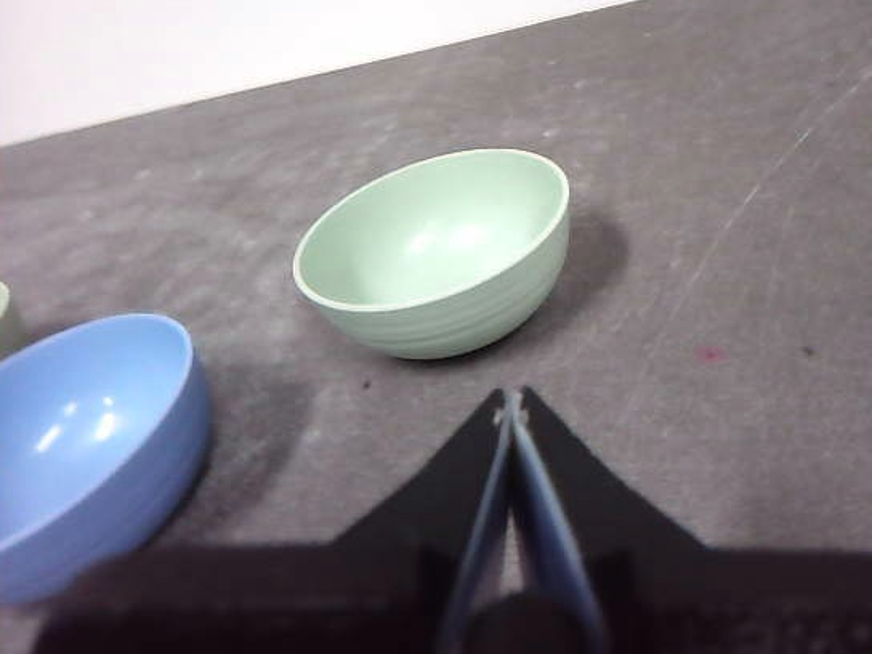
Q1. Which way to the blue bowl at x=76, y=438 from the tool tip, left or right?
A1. left

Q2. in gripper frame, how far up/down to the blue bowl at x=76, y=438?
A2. down: 0.135 m

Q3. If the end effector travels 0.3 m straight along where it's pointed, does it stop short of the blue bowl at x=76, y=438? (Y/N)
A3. N

